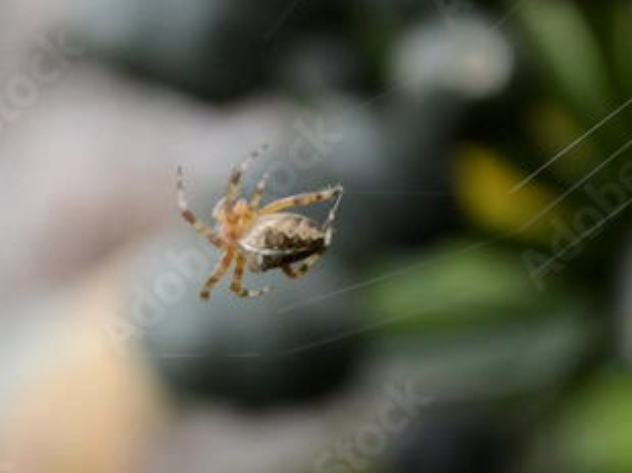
the spider real width ... 15 millimeters.
depth reading for the spider ... 239 millimeters.
